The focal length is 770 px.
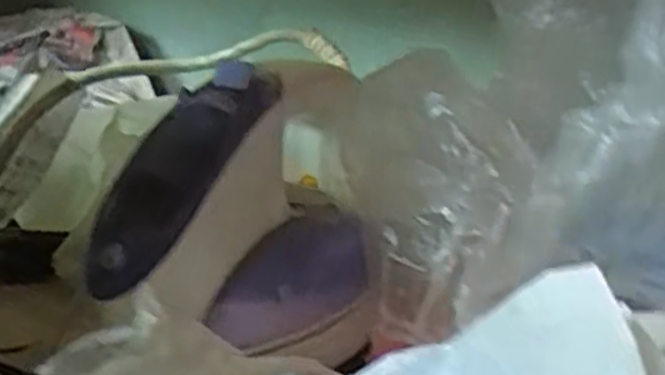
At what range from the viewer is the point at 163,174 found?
9.82 inches

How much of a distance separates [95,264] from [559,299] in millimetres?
134

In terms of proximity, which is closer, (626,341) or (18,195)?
(626,341)

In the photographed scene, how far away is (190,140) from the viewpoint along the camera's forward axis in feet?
0.857

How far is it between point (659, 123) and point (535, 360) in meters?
0.063

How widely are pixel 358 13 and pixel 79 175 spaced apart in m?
0.239

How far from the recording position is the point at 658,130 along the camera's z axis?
0.175 metres

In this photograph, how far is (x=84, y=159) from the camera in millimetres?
461

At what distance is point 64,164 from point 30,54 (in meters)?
0.223

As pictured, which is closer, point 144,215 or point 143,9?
point 144,215

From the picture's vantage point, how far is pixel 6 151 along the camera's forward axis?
0.374 m

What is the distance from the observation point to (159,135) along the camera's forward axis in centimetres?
25.9

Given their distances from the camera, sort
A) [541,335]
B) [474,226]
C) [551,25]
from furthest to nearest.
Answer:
[551,25] > [474,226] > [541,335]

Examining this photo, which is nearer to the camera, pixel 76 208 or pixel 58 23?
pixel 76 208

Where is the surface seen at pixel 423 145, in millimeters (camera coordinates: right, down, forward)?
(30, -14, 252)

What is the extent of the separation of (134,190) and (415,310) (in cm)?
9.8

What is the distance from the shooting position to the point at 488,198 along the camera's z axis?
0.214m

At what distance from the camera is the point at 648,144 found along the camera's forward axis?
0.177 m

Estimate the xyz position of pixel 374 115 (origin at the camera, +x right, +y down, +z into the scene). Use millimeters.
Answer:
(16, -28, 294)

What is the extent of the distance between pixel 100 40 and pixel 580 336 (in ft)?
1.747

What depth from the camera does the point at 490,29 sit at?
39.9 centimetres

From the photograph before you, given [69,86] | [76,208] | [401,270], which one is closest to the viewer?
[401,270]

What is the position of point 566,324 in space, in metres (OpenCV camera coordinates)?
(0.054, 0.032, 0.177)
